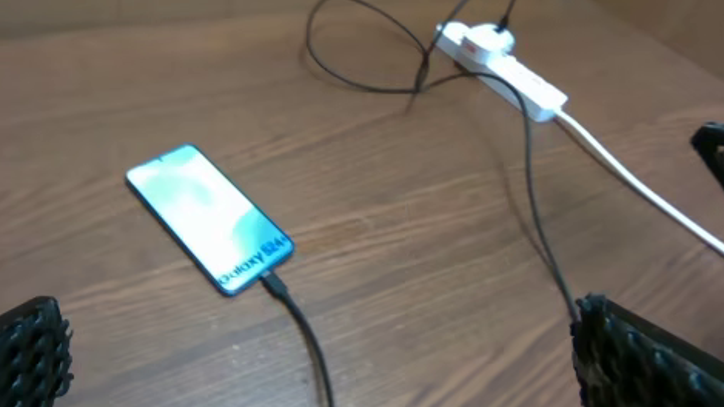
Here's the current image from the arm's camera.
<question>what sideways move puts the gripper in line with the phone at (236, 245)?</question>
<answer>2.3 inches to the left</answer>
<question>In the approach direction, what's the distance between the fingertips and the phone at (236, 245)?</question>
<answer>10.5 inches</answer>
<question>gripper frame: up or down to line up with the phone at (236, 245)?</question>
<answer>down</answer>
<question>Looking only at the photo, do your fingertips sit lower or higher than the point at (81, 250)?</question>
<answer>lower</answer>
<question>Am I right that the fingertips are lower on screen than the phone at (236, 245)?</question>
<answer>yes</answer>
